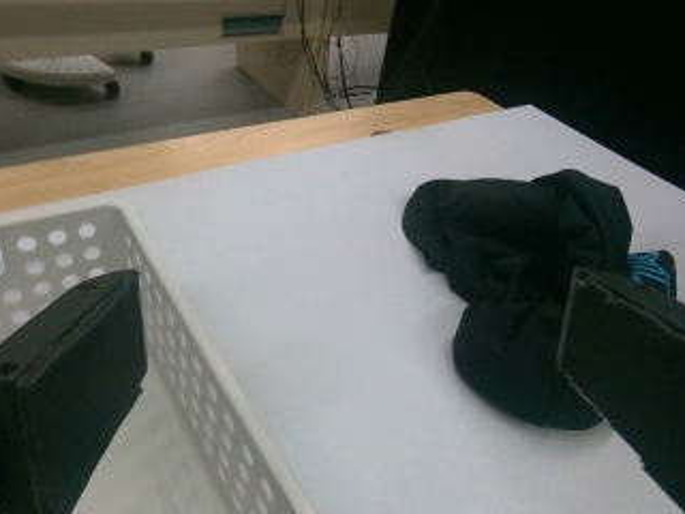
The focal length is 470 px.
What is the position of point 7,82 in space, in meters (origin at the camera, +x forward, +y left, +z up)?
(1.718, 1.312, 0.684)

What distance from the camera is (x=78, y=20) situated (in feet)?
3.92

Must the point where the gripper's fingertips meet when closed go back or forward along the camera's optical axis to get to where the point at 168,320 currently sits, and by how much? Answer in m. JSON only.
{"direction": "forward", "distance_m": 0.107}

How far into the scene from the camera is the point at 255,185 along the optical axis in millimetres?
427

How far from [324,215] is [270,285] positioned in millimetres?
102

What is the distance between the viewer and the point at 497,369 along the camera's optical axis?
28.7 cm

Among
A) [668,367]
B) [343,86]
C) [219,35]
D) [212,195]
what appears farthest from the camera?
[343,86]

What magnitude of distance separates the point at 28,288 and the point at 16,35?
4.128ft

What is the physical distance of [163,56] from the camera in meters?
2.12

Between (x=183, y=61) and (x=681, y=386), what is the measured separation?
240.3 centimetres

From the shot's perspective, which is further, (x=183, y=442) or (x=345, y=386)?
(x=345, y=386)

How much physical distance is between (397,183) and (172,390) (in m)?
0.31

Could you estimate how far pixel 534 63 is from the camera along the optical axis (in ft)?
4.57

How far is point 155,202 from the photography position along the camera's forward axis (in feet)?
1.26

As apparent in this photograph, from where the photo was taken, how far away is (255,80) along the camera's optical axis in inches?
81.60

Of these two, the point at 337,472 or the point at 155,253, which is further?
the point at 337,472

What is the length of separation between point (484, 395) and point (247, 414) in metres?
0.18

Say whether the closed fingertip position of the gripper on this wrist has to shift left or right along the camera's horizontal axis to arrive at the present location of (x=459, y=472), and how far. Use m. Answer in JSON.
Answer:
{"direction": "right", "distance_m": 0.063}

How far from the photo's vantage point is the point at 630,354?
0.08 metres

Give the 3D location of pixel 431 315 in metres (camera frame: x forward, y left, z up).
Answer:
(0.349, -0.065, -0.044)

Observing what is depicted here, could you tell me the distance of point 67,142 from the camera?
1505 mm

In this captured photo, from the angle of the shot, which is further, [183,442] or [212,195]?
[212,195]

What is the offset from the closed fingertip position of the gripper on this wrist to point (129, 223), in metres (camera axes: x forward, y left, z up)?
(0.122, 0.113, 0.025)

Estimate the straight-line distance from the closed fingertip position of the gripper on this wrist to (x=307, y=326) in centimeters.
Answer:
21.0

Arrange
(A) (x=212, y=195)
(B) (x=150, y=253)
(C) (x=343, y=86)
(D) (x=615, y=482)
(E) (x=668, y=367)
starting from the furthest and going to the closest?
(C) (x=343, y=86), (A) (x=212, y=195), (D) (x=615, y=482), (B) (x=150, y=253), (E) (x=668, y=367)

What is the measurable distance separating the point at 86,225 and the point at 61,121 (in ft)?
5.48

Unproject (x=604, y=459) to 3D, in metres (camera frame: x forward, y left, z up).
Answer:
(0.289, -0.157, -0.122)
